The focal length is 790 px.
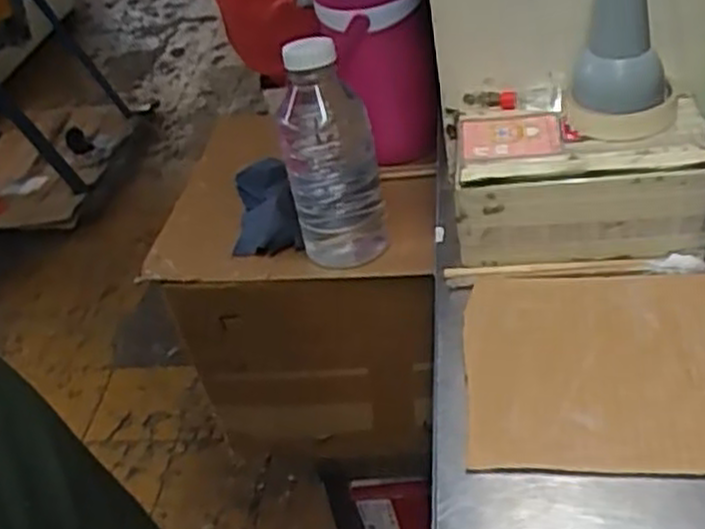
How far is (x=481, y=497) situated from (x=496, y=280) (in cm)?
19.9

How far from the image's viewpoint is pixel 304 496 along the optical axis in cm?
145.2

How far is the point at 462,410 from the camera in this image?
0.530m

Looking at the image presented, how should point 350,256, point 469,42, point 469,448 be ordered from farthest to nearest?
1. point 469,42
2. point 350,256
3. point 469,448

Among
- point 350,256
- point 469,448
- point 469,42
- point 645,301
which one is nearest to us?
point 469,448

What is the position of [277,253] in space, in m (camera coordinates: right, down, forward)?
(-0.080, -0.012, 0.843)

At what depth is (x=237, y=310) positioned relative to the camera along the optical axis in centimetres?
84.6

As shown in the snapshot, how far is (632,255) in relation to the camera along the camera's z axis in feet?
2.010

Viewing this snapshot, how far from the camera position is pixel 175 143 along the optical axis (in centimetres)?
264.3

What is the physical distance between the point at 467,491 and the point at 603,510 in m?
0.080

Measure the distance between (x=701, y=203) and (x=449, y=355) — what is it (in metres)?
0.220

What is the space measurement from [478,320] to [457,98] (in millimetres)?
205

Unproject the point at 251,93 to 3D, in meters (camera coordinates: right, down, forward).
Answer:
(-0.366, -0.620, 2.872)

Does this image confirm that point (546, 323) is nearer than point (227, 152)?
Yes

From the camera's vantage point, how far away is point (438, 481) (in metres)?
0.496

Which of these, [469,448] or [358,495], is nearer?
[469,448]

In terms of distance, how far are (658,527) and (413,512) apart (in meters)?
0.686

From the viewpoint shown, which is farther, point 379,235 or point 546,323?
point 379,235

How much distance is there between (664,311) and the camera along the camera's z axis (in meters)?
0.558

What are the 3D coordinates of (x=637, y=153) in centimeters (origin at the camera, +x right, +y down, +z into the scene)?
(21.4, -8.3, 58.8)

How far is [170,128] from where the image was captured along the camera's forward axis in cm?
273.4

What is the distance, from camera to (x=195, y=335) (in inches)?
35.25

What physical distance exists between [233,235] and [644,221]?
0.466 metres
